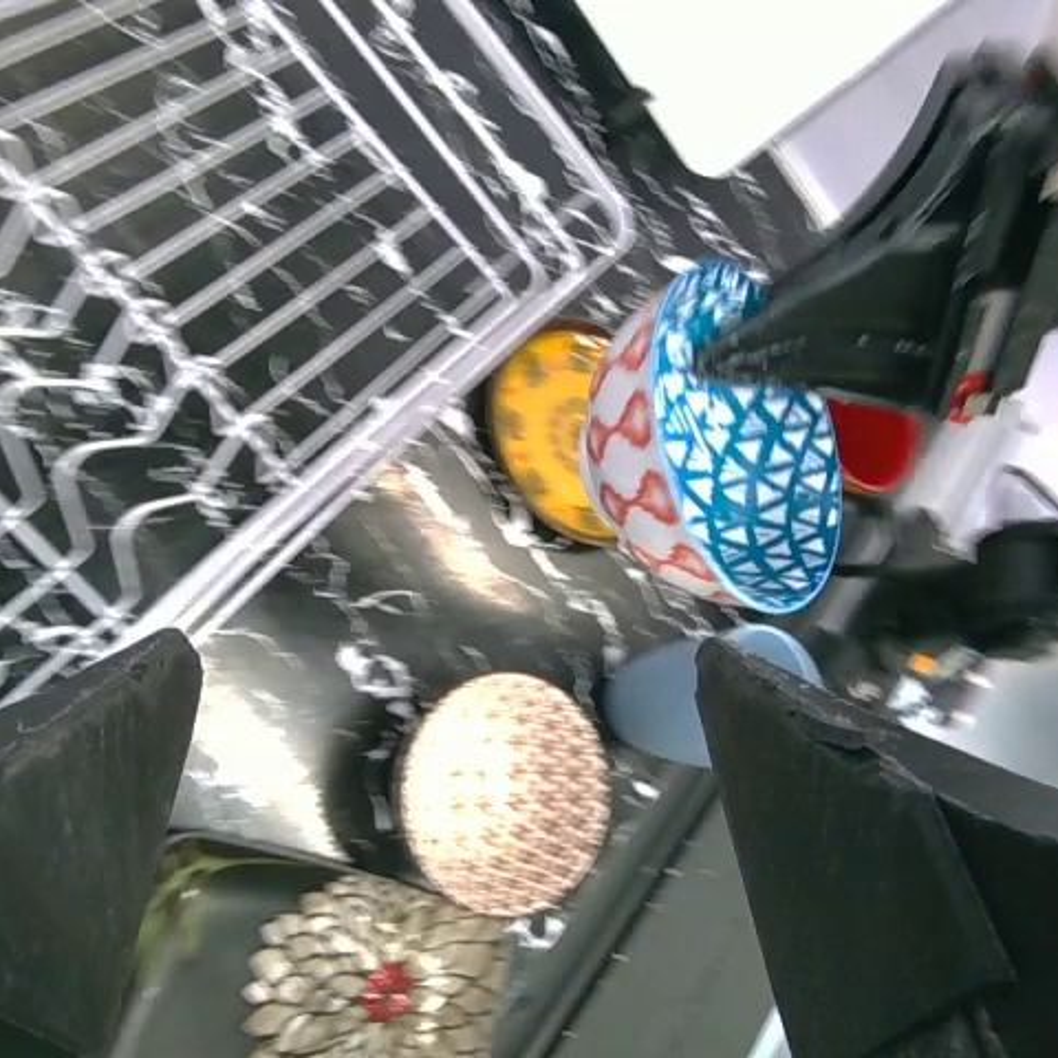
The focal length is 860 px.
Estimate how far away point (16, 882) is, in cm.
8.7
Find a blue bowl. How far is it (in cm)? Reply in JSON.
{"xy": [748, 450], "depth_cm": 32.0}
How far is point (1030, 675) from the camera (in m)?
0.751
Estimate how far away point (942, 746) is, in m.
0.096
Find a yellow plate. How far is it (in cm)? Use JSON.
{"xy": [536, 397], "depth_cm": 54.7}
